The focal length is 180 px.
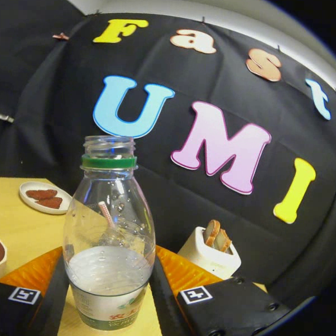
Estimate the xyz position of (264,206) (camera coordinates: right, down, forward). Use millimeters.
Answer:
(408, 167, 661)

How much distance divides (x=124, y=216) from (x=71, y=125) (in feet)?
2.70

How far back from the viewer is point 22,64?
24.53 inches

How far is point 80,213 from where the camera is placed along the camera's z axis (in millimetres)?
87

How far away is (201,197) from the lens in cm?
68.3

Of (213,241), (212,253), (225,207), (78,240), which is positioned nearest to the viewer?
(78,240)

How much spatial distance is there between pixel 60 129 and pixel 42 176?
291 mm

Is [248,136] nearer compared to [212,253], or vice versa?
[212,253]

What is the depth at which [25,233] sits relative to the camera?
295 mm

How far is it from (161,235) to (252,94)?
78.5 centimetres

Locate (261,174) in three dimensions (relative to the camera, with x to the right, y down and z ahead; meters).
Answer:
(0.388, 0.025, 0.672)

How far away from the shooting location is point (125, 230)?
3.59 inches

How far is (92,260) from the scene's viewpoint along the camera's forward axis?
0.274 feet

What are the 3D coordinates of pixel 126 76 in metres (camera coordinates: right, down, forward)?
(-0.158, -0.491, 0.744)

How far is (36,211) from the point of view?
40.8 cm

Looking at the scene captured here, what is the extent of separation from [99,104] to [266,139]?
0.75 m

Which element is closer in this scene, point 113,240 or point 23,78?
point 113,240

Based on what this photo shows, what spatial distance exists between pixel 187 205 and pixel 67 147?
60.5 cm

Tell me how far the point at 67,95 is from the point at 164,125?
1.771 feet

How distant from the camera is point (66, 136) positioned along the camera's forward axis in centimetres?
75.1

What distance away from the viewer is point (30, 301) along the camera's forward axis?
0.137 ft

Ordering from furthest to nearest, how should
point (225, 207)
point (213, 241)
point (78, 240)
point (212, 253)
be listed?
point (225, 207)
point (213, 241)
point (212, 253)
point (78, 240)

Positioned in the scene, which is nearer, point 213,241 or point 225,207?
point 213,241
